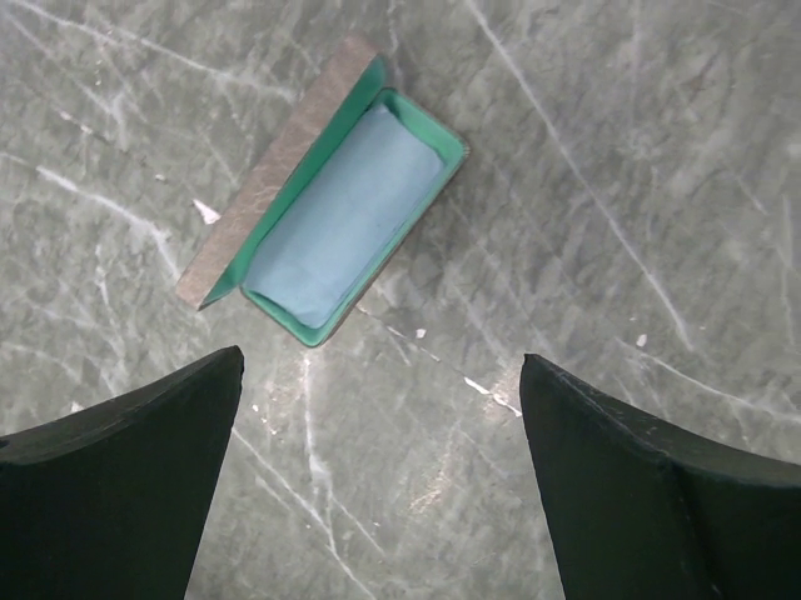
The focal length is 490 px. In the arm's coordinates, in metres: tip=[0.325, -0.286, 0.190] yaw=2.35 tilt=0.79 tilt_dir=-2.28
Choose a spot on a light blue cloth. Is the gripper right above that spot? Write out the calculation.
Light blue cloth: at (377, 178)
Going straight down, the gripper lands at: (412, 305)
Error right in the picture ≈ -0.023 m
Error up in the picture ≈ 0.080 m
Picture right, in the arm's axes = (cos(yaw), sin(yaw)) = (cos(2.35), sin(2.35)) = (-0.703, 0.711)
Picture up, in the arm's axes = (-sin(yaw), cos(yaw)) = (-0.711, -0.703)
Move = error right × picture right + error up × picture up = -0.023 × (-0.703, 0.711) + 0.080 × (-0.711, -0.703) = (-0.041, -0.073) m
New position = tip + move = (0.325, -0.286) + (-0.041, -0.073) = (0.284, -0.359) m
Length of the move = √((-0.041)² + (-0.073)²) = 0.084 m
Lined up (within 0.02 m)? 0.084 ≥ 0.02, so no
